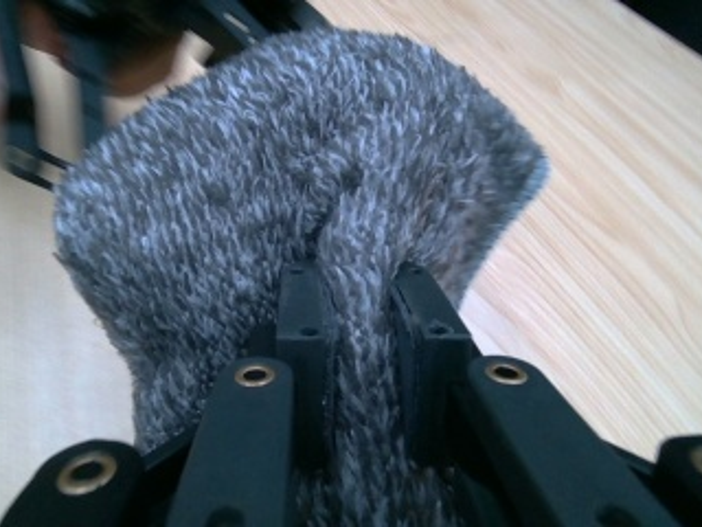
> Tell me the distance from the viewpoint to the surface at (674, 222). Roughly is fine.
31 cm.
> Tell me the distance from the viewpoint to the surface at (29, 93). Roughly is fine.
13 cm.
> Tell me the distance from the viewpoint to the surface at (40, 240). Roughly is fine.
22 cm.
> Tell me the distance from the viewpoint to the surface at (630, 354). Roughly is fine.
24 cm.
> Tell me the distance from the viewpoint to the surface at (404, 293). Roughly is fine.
9 cm.
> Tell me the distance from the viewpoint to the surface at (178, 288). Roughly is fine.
9 cm.
